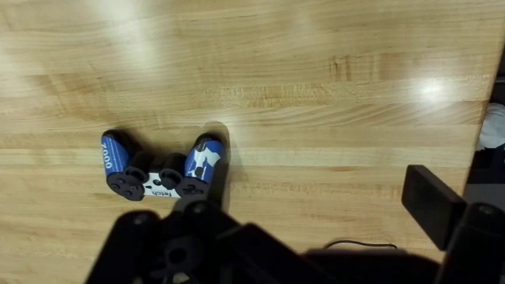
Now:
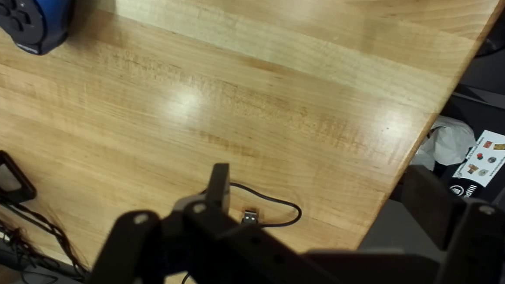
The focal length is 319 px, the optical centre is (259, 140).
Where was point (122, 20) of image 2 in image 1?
[245, 167]
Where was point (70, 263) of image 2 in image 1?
out of view
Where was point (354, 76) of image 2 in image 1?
[406, 160]
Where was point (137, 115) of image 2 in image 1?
[265, 216]
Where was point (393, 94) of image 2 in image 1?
[436, 163]
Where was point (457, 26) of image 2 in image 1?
[463, 120]
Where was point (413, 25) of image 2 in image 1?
[435, 126]
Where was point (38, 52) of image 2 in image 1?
hidden
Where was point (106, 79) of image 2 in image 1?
[240, 200]
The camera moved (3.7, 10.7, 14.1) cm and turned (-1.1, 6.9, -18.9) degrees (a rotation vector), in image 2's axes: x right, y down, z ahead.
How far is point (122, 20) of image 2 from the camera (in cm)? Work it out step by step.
Match in image 1: (245, 167)
Lens distortion: small
Corrected for the turn = (245, 167) rotated by (1.1, -6.9, 18.9) degrees = (200, 149)
Parallax in y = 149 − 20 = 129 px
Pixels from centre = 149 − 140 = 9 px
Depth = (focal length × move down − pixels from centre × move ahead) / parallax = (319 × 10.7 − 9 × 14.1) / 129 = (3413.3 − 126.9) / 129 = 3286.4 / 129 = 25.5 cm
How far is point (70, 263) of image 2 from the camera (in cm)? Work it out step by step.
Match in image 1: out of view, so can't triangulate
Depth ≈ 44.7 cm
